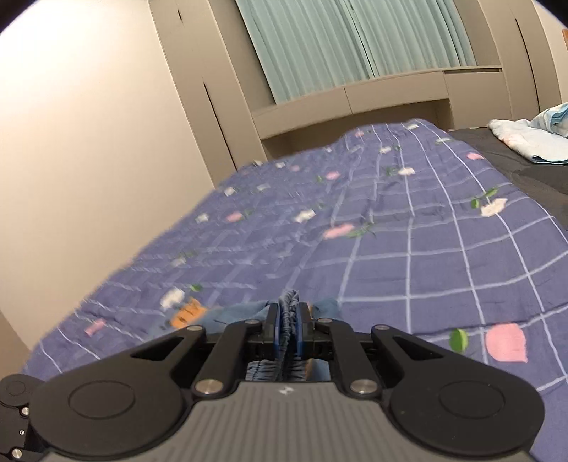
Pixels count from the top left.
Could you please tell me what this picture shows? A black gripper is holding a bunched-up piece of grey-blue fabric above a bed with a dark blue patterned cover.
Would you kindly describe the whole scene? A black two-sided gripper is in the foreground, with grey-blue fabric bunched between its jaws. Beyond it is a bed with a dark blue cover patterned with pale lines and small pink, white and green shapes. Behind the bed are a beige headboard and pale green curtain-like folds, with some white fabric off to the right.
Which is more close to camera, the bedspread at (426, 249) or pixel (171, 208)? the bedspread at (426, 249)
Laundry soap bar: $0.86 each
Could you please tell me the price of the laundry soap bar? $0.86
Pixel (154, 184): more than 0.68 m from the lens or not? yes
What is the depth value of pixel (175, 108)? roughly 1.73 m
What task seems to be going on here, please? Handling or folding fabric
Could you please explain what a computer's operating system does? It manages the computer's hardware and lets other programs run.
